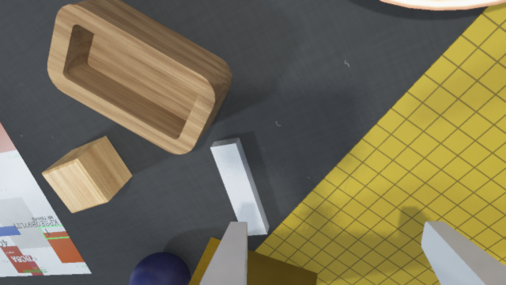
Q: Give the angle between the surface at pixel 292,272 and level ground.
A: 90°
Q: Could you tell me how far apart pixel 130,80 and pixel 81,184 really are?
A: 66 mm
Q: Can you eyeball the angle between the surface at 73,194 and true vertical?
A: 90°
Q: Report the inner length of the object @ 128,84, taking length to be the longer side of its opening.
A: 64 mm
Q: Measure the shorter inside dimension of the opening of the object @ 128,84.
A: 29 mm
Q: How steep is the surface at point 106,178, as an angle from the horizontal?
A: 90°
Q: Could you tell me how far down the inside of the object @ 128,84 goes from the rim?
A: 20 mm
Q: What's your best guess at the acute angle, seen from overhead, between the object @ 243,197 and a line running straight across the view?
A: 73°
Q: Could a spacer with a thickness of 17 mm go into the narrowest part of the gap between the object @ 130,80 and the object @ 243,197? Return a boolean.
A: false
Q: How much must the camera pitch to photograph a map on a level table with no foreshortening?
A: 31°
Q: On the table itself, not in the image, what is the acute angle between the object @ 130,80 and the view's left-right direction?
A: 27°
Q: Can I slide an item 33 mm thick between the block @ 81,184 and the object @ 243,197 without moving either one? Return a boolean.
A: true
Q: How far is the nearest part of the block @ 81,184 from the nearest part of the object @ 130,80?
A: 34 mm
